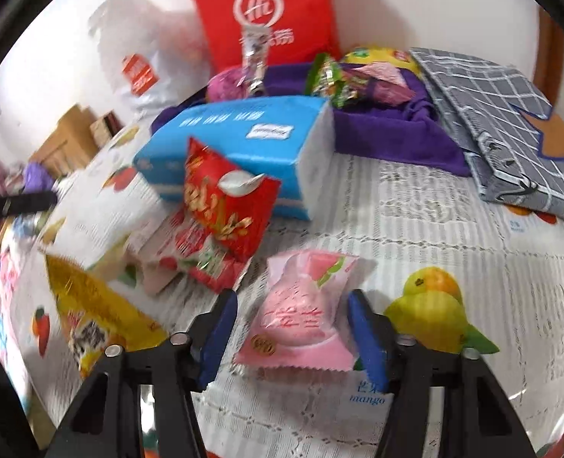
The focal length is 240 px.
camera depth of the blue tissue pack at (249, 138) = 13 cm
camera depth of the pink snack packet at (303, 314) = 10 cm
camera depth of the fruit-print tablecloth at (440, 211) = 14 cm
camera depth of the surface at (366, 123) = 17 cm
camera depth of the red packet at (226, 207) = 12 cm
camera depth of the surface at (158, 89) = 37 cm
